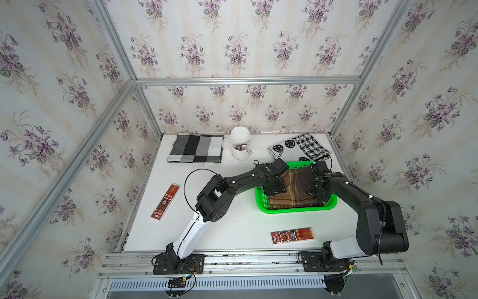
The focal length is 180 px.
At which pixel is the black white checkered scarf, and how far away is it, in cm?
(187, 148), 112.2 cm
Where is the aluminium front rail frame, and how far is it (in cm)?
(226, 270), 73.7 cm
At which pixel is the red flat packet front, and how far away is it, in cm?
(304, 234), 80.9 cm
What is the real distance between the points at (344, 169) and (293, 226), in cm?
50.5
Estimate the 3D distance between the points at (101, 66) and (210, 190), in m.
0.705
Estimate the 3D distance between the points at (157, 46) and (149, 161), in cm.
65.1
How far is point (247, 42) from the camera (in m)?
0.856
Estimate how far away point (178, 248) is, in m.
0.619
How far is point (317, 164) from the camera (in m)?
0.754
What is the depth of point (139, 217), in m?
0.880
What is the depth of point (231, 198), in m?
0.539
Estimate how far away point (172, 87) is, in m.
1.014
